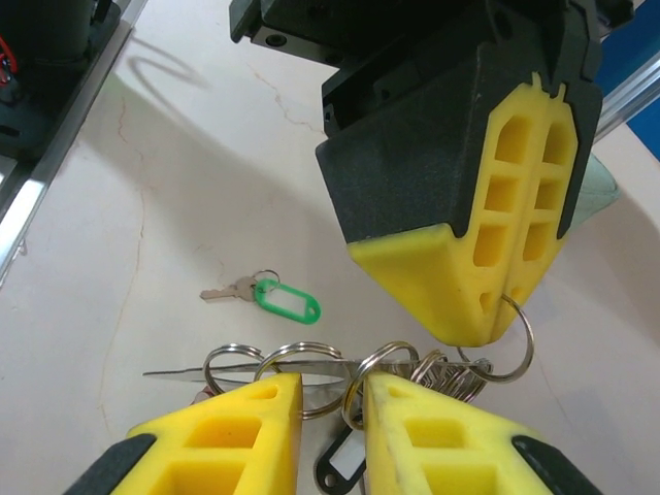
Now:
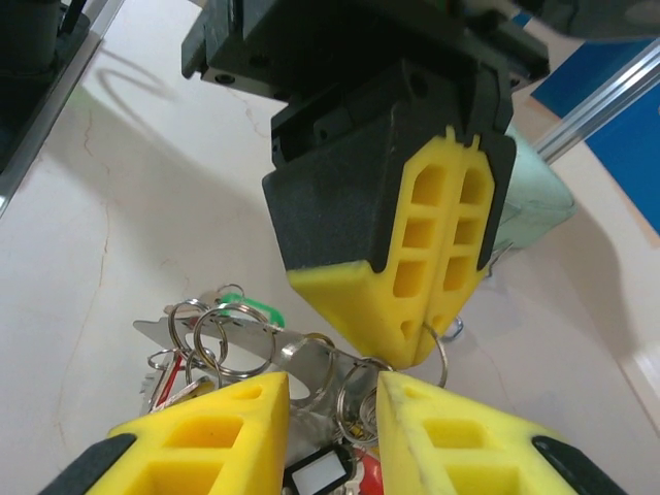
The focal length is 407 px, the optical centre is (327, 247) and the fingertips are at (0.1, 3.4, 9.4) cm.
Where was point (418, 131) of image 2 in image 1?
[504, 76]
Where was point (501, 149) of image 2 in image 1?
[587, 101]
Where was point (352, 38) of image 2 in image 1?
out of view
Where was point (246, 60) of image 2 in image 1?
[305, 11]
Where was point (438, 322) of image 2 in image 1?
[516, 295]
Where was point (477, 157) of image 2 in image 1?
[562, 109]
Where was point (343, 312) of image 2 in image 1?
[413, 285]
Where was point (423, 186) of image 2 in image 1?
[506, 140]
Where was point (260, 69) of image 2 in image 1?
[317, 23]
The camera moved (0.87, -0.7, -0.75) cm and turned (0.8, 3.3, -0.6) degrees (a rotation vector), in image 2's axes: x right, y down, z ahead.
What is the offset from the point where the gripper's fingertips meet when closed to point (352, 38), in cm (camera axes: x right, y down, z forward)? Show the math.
Same point in image 1: out of view, so can't triangulate
Depth by eye ≈ 8.8 cm
Right of the camera = (x - centre x) · depth / focal length = (352 - 327) · 8.8 / 407 = 0.5 cm
Down from the camera = (y - centre y) · depth / focal length = (38 - 247) · 8.8 / 407 = -4.5 cm
From the fingertips = (right, down, depth) - fingertips = (0.5, -4.5, 8.8) - (0.1, 3.4, 9.4) = (0.4, -7.9, -0.6) cm
Is that point where the fingertips would close? no
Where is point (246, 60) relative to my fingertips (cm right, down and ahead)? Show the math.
Same point in image 1: (305, 11)
Lens distortion: small
With the camera's turn undone = (305, 11) rotated by (-0.8, -3.3, 0.6) degrees = (284, 17)
Parallax in y = 17 - 60 = -43 px
Pixels from centre = 17 - 247 = -230 px
Depth = (focal length · move down - pixels from centre · move ahead) / parallax = (407 · (-0.7) - (-230) · (-0.75)) / (-43) = (-284.9 - 172.5) / (-43) = -457.4 / (-43) = 10.6 cm
Right of the camera = (x - centre x) · depth / focal length = (246 - 327) · 10.6 / 407 = -2.1 cm
Down from the camera = (y - centre y) · depth / focal length = (60 - 247) · 10.6 / 407 = -4.9 cm
From the fingertips = (right, down, depth) - fingertips = (-2.1, -4.9, 10.6) - (0.1, 3.4, 9.4) = (-2.2, -8.3, 1.2) cm
Is that point where the fingertips would close? no
